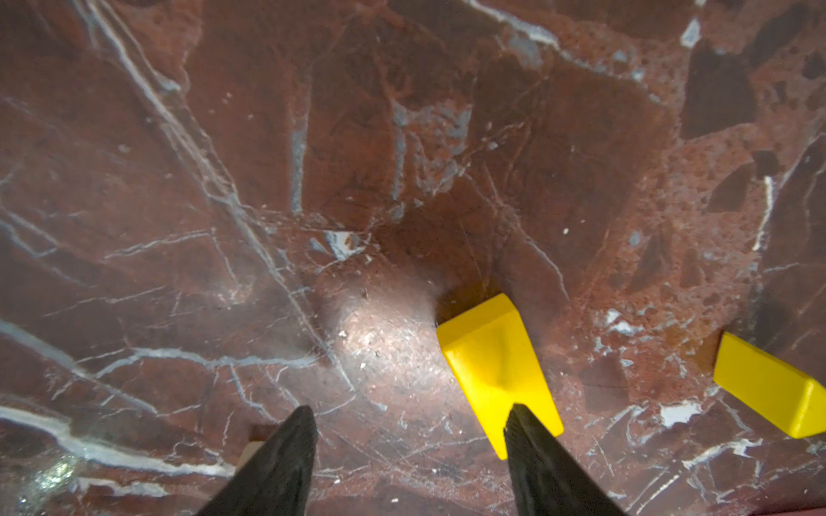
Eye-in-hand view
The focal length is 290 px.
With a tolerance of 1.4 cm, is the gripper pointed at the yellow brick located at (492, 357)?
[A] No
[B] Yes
[A] No
